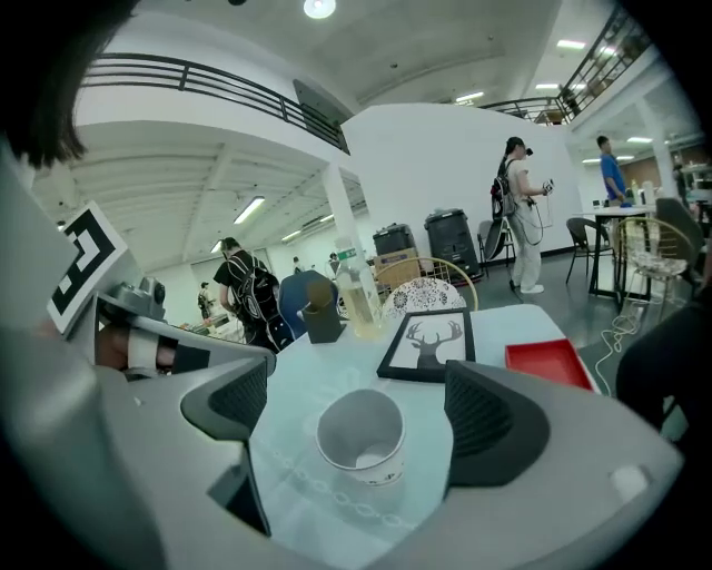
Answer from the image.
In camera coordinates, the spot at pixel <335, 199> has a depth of 250.6cm.
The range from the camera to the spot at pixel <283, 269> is 551.6cm.
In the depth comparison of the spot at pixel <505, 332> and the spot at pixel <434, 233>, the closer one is the spot at pixel <505, 332>.
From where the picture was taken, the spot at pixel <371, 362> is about 29.9cm away.
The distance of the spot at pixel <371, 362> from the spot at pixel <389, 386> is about 7.5cm.
